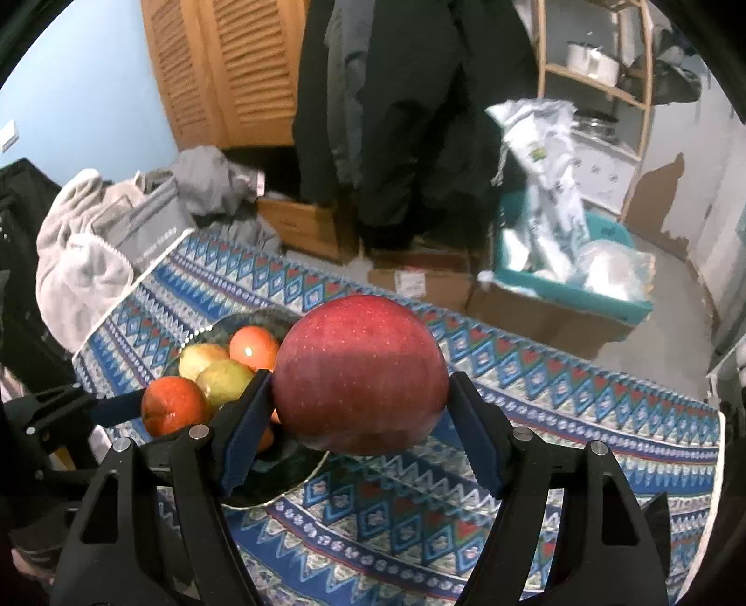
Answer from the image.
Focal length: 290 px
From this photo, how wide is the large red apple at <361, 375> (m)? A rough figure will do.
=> 0.07
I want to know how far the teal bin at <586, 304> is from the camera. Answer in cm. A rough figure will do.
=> 39
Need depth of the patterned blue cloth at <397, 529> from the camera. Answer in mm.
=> 199
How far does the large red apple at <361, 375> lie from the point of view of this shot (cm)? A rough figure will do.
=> 9
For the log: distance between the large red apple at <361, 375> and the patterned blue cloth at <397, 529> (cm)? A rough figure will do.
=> 21
